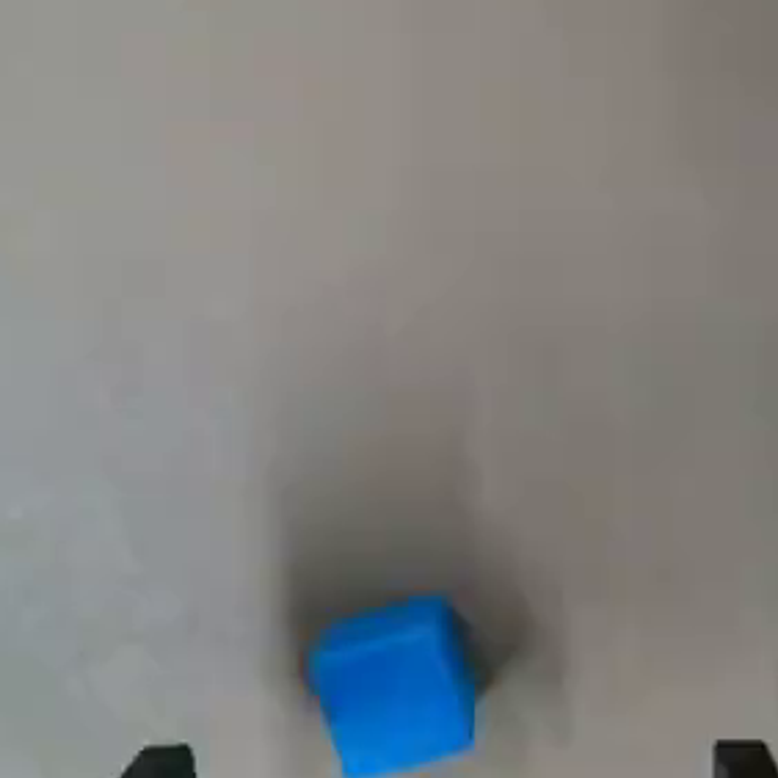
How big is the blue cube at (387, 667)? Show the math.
Real size ≈ 2.4 cm
Edges: (370, 614), (420, 763)
Apparent size = √((420 − 370)² + (763 − 614)²) = 157 px
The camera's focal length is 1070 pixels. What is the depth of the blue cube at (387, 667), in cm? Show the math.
Distance = focal length × real size ÷ apparent size = 1070 × 2.4 ÷ 157 = 16.4 cm
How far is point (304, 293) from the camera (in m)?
0.17
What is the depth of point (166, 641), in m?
0.17
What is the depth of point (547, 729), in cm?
17.7
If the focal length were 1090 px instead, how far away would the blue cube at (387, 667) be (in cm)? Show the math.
Distance = focal length × real size ÷ apparent size = 1090 × 2.4 ÷ 157 = 16.7 cm
